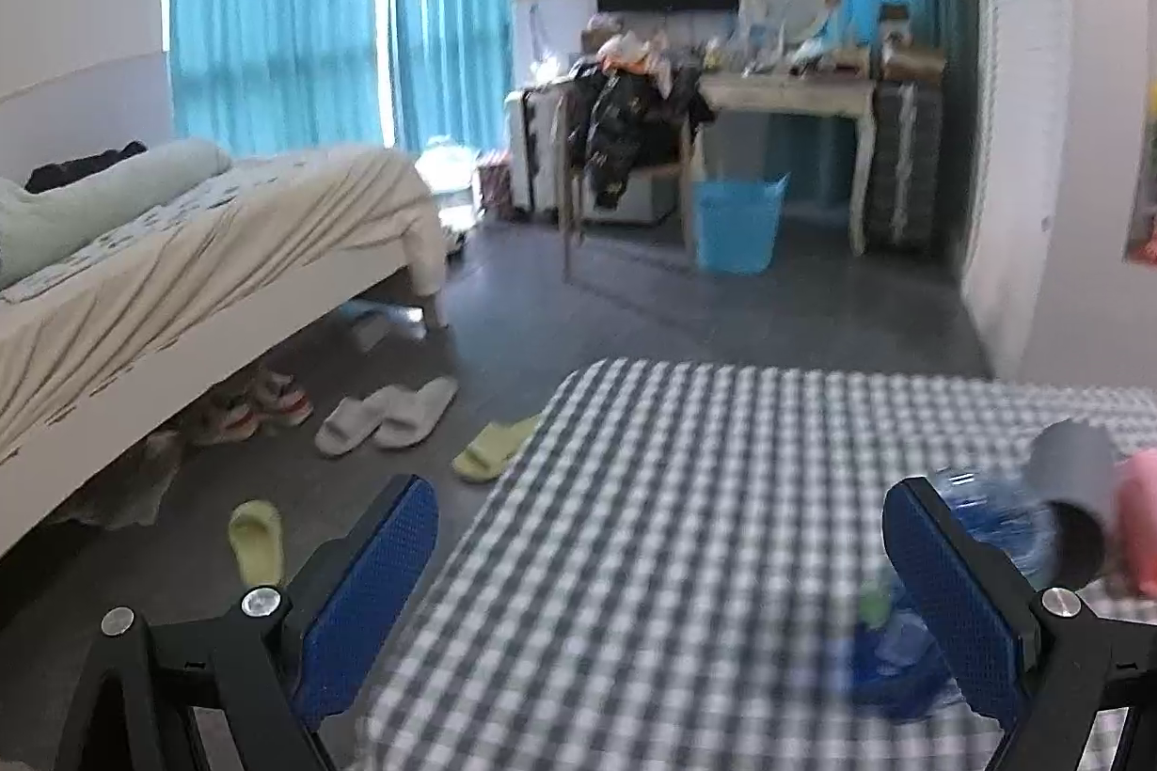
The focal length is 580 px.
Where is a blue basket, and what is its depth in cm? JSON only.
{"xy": [735, 213], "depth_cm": 203.9}
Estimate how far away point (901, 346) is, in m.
1.637
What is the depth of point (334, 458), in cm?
116.1
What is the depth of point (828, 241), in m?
2.483
